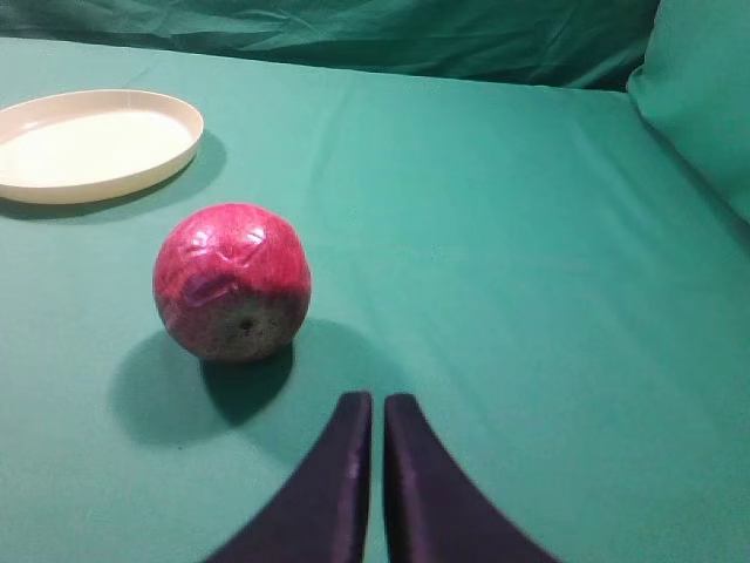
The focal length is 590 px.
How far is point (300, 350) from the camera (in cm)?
32.4
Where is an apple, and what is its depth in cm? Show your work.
Position in the image: (232, 283)
Edges: (154, 282), (311, 282)
Size in the image = 311 - 154 = 157 px
Physical size ≈ 7.4 cm
Depth = focal length × physical size / size in the image = 590 × 7.4 / 157 = 27.8 cm
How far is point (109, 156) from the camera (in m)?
0.486
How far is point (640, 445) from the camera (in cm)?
28.7
